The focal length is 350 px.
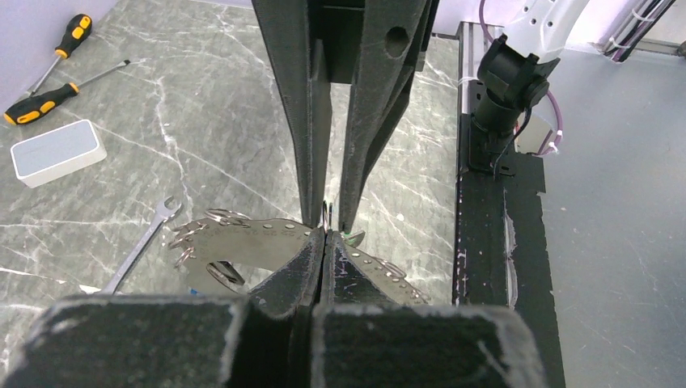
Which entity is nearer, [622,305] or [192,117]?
[622,305]

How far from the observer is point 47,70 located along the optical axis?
595 millimetres

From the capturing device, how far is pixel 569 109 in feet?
1.943

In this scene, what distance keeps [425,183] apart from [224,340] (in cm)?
48.9

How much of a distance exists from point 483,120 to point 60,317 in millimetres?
566

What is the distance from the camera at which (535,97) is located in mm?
444

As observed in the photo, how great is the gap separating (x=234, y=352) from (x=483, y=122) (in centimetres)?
56.2

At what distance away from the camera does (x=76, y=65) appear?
60.7 cm

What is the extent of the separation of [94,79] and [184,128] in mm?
205

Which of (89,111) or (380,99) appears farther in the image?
(89,111)

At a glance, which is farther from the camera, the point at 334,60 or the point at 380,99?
the point at 334,60

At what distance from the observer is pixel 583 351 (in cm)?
38.5

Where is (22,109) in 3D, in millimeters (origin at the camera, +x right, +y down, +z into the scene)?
(-478, -130, 516)

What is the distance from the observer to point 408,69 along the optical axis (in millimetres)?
155

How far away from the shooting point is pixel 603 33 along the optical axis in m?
0.678

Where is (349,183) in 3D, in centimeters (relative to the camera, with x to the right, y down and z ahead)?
(0.3, -0.5, 14.1)

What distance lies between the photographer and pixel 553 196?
49.4cm

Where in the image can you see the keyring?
(227, 220)
